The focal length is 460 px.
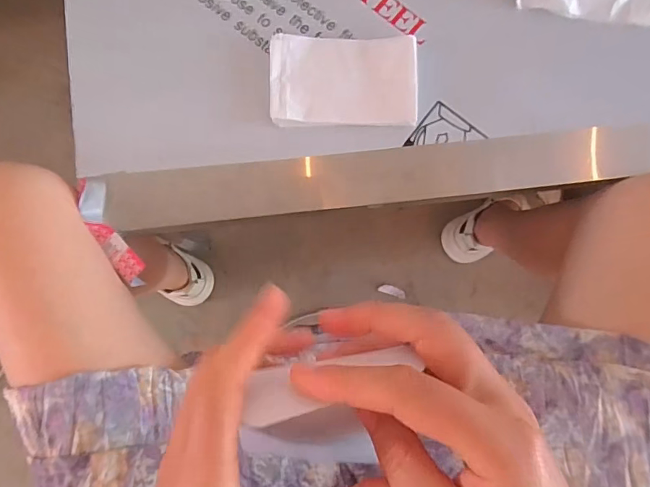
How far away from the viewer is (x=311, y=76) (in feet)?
1.37

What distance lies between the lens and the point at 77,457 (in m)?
0.29

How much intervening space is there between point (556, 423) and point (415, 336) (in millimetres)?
211

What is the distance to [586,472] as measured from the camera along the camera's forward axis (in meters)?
0.32

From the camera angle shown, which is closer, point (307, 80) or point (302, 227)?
point (307, 80)

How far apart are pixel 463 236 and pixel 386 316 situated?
0.69 metres

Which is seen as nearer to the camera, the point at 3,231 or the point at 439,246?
the point at 3,231

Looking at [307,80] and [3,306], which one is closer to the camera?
[3,306]

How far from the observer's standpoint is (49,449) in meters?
0.30

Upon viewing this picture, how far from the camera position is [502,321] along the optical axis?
391 millimetres

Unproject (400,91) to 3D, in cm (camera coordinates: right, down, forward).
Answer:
(6.9, -14.0, 42.3)

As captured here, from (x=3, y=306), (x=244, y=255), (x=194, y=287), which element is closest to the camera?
(x=3, y=306)

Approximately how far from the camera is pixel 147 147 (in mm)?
411

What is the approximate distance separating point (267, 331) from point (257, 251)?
0.70 meters

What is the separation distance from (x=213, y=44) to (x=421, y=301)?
2.054 ft

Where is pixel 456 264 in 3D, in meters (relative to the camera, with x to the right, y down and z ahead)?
(0.256, 0.041, 0.898)

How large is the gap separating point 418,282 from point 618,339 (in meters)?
0.54

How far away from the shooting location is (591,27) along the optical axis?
46.9 centimetres

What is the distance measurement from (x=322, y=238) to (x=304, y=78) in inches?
19.27

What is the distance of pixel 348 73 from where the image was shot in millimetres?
424

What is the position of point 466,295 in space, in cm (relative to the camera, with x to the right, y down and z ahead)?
(27.6, 10.1, 90.1)

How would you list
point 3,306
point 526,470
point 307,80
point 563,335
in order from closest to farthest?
point 526,470 → point 3,306 → point 563,335 → point 307,80

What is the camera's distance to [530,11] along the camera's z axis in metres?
0.46
